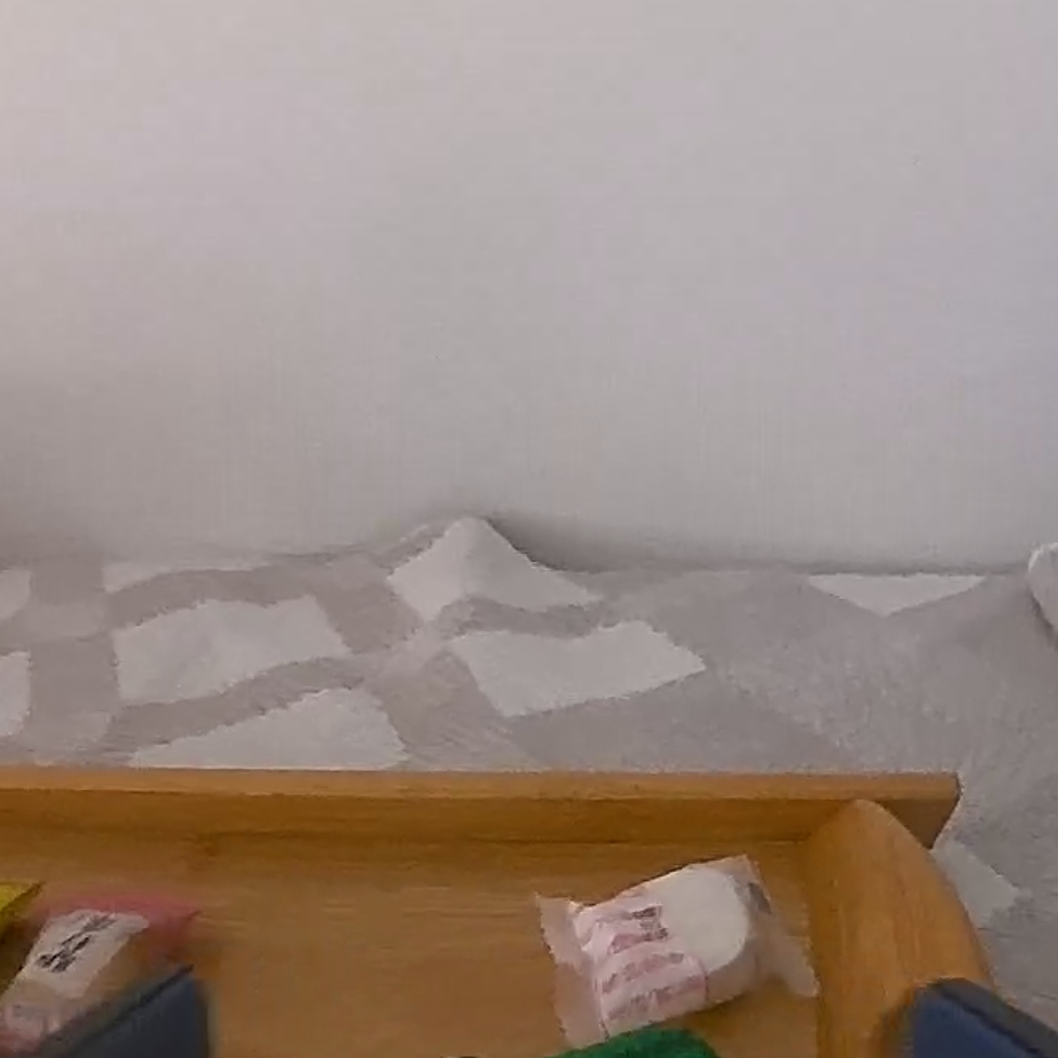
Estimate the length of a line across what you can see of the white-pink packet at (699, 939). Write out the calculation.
Real size: about 5.4 cm
Edge pixels: (558, 973), (780, 921)
Size in the image = sqrt((780 - 558)^2 + (973 - 921)^2) = 228 px
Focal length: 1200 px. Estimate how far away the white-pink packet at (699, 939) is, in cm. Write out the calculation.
Depth = focal length * real size / size in the image = 1200 * 5.4 / 228 = 28.4 cm
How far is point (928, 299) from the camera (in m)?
0.469
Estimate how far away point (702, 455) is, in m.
0.524
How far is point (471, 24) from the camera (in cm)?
43.6
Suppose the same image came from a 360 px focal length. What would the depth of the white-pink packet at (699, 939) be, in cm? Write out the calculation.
Depth = focal length * real size / size in the image = 360 * 5.4 / 228 = 8.5 cm
